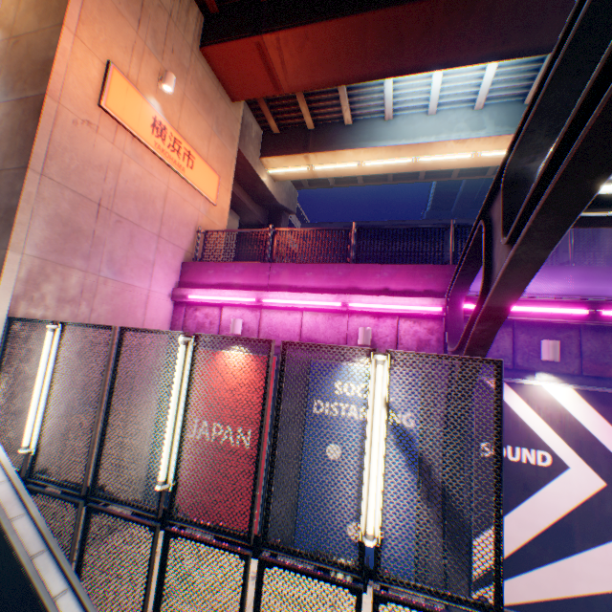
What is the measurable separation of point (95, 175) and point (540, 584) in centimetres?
1212

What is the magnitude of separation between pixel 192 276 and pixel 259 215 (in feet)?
34.0

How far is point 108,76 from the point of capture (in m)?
6.70

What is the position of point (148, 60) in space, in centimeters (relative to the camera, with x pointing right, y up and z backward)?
(-403, 628, -783)

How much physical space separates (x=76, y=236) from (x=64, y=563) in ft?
18.2

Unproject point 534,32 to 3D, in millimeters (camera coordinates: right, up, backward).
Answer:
(6190, 7409, -8305)

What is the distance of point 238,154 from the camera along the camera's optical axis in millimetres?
13461

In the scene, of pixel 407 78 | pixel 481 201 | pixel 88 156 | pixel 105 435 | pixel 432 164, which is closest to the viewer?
pixel 105 435

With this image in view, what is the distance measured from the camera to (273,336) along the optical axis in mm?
8172

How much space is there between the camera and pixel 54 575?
362cm

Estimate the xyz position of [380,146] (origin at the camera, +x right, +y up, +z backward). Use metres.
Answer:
(3.24, 6.96, -13.37)

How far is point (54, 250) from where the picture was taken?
5.91 m

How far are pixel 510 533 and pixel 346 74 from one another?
13.0 metres

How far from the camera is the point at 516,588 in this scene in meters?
5.85

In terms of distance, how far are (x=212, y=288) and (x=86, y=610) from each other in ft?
22.3

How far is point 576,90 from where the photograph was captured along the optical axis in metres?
2.25

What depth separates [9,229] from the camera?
5316 mm

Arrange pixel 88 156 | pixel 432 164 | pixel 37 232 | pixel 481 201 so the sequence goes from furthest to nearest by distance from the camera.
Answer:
pixel 481 201 → pixel 432 164 → pixel 88 156 → pixel 37 232

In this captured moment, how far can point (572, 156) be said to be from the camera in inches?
73.4

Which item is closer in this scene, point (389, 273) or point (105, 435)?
point (105, 435)

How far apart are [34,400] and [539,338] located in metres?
9.29

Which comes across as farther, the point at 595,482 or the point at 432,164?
the point at 432,164

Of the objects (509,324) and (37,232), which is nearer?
(37,232)
